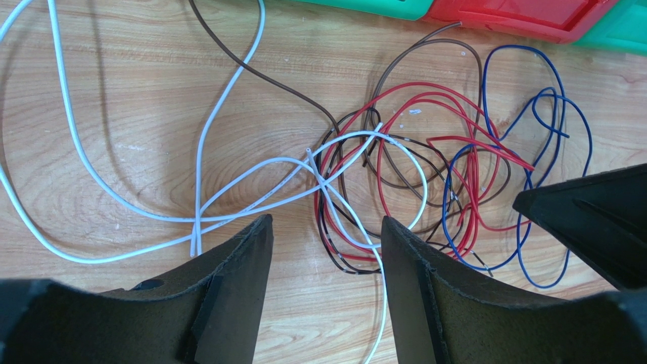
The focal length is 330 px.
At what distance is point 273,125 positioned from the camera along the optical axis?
0.560 feet

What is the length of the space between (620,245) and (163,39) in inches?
9.49

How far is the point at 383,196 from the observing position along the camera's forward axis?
199 mm

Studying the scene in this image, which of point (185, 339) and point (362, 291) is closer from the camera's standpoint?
point (185, 339)

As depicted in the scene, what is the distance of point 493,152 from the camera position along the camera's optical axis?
0.748 ft

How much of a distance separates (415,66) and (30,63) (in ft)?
0.62

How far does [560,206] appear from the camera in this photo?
0.18m

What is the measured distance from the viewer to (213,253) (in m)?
0.10

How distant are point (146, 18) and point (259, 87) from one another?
57 millimetres

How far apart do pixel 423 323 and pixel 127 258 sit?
0.444ft

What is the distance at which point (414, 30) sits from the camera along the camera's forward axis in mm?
198

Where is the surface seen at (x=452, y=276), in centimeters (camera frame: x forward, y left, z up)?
(8.1, -3.1, -2.3)

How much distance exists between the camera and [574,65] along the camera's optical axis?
0.26 metres

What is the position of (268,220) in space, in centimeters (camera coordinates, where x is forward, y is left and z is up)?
(14.1, 2.6, -1.5)

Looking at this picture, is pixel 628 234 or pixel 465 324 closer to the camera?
pixel 465 324

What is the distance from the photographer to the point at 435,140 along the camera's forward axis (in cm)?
21.2

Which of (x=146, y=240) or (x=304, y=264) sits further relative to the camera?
(x=304, y=264)
